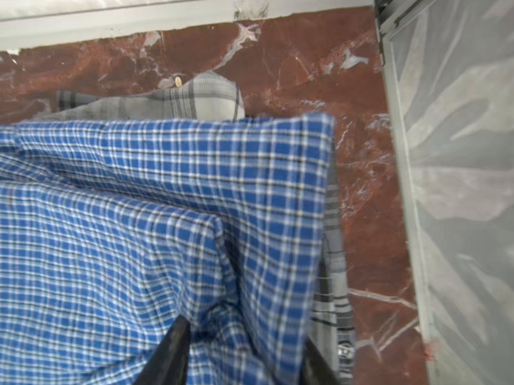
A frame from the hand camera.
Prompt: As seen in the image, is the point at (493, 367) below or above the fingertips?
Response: below

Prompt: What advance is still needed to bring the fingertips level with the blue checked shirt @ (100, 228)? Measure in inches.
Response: 0.9 in

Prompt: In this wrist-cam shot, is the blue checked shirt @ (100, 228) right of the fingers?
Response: no

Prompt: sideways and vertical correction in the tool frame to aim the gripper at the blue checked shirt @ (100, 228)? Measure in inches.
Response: 2.5 in left, 1.1 in up

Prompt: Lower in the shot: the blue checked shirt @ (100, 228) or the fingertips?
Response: the fingertips

